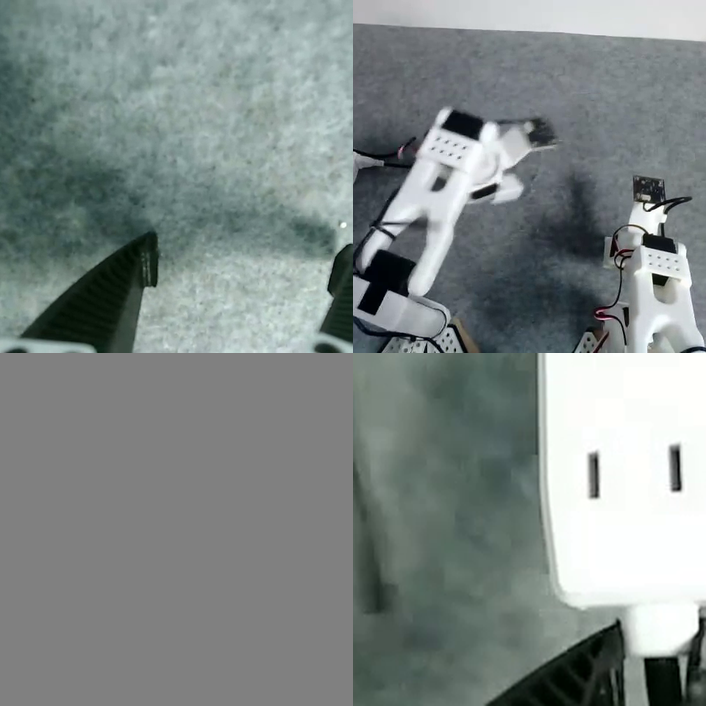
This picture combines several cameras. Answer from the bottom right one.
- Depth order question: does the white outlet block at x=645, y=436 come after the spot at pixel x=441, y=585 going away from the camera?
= no
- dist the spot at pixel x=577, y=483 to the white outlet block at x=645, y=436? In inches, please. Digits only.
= 0.5
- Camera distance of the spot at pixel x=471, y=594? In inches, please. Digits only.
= 8.1
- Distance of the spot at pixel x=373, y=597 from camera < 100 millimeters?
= no
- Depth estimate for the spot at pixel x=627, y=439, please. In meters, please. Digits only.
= 0.113
